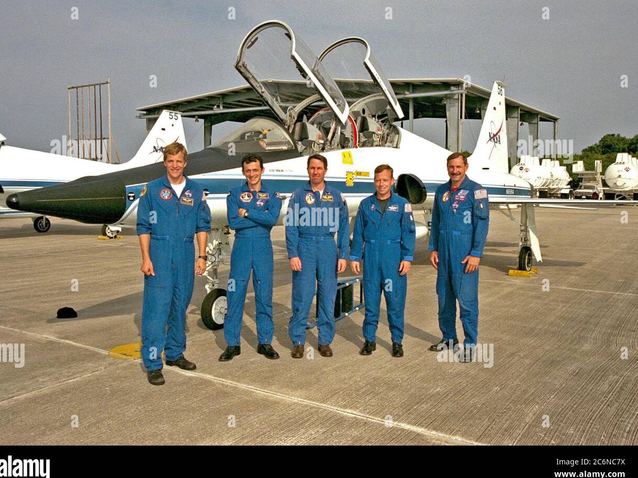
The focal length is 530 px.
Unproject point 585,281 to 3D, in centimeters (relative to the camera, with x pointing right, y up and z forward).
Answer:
(463, -74, 922)

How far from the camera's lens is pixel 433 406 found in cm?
376

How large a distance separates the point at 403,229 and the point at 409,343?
1.24 m

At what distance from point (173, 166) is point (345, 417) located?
2419 millimetres

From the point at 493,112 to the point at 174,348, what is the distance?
1137 centimetres

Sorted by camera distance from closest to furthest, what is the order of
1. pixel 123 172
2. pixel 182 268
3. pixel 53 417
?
1. pixel 53 417
2. pixel 182 268
3. pixel 123 172

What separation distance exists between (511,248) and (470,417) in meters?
12.0

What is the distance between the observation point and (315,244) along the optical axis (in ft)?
16.1

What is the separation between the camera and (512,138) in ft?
158

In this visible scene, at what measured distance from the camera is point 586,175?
55229mm

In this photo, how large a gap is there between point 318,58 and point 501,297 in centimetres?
446

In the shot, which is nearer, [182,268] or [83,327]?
[182,268]

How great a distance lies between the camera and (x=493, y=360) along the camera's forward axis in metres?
4.84

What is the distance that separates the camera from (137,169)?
18.7 feet

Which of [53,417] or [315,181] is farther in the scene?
[315,181]

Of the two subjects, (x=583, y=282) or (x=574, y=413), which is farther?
(x=583, y=282)

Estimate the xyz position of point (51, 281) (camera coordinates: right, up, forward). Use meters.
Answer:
(-4.63, -0.74, 9.03)

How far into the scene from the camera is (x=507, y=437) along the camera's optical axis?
129 inches

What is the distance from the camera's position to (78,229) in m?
19.6

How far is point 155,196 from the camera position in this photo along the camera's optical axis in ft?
14.0

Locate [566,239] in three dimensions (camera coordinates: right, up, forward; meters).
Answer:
(7.98, -0.03, 17.09)

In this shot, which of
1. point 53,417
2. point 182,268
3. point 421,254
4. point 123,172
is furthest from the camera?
point 421,254

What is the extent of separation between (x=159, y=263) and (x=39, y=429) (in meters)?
1.45
